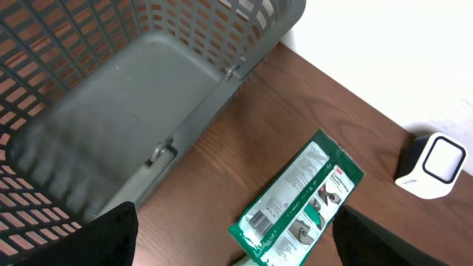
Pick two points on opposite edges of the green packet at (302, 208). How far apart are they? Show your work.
Real span ≈ 13.0 cm
Edge pixels: (273, 182), (324, 228)
Span in the image = √((324 − 273)² + (228 − 182)²) = 69 px
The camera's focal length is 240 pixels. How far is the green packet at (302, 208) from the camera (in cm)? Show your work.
Distance from the camera = focal length × real span ÷ span in the image = 240 × 13.0 ÷ 69 = 45.2 cm
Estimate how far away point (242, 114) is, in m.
0.519
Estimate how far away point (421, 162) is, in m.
0.484
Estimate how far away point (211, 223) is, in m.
0.437
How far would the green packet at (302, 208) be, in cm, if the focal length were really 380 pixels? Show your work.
Distance from the camera = focal length × real span ÷ span in the image = 380 × 13.0 ÷ 69 = 71.6 cm
